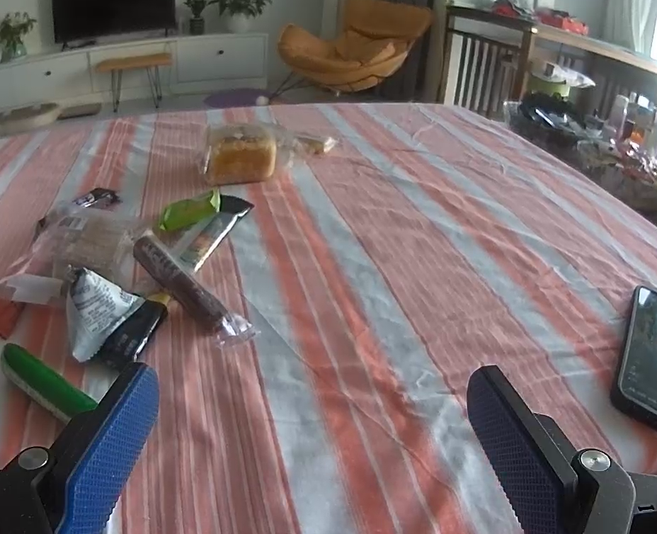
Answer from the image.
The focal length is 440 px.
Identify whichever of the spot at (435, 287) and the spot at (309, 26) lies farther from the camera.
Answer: spot at (309, 26)
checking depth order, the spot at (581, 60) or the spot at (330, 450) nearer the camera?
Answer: spot at (330, 450)
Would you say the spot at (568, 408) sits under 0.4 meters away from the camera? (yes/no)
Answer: yes
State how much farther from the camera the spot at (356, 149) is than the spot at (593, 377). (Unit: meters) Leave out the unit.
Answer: 0.298
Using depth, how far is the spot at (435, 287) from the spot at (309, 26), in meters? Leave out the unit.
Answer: 2.965
